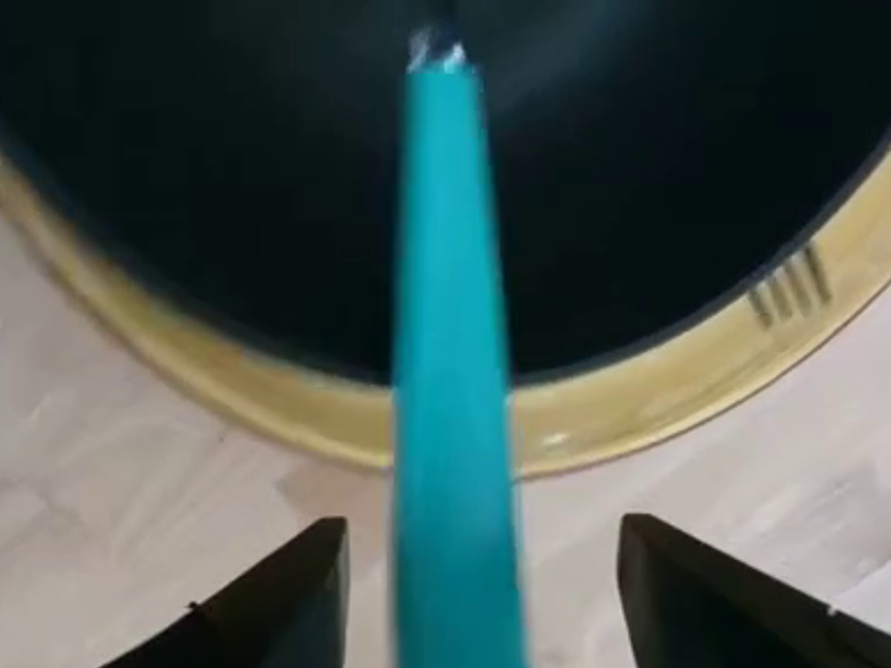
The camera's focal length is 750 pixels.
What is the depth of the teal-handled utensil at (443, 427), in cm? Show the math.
True size ≈ 1.6 cm
Edge pixels: (396, 432), (510, 422)
Apparent size = √((510 − 396)² + (432 − 422)²) = 114 px
Distance = focal length × true size / apparent size = 750 × 1.6 / 114 = 10.5 cm
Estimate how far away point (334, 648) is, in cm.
9.3
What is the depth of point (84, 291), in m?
0.15
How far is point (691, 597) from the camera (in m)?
0.08
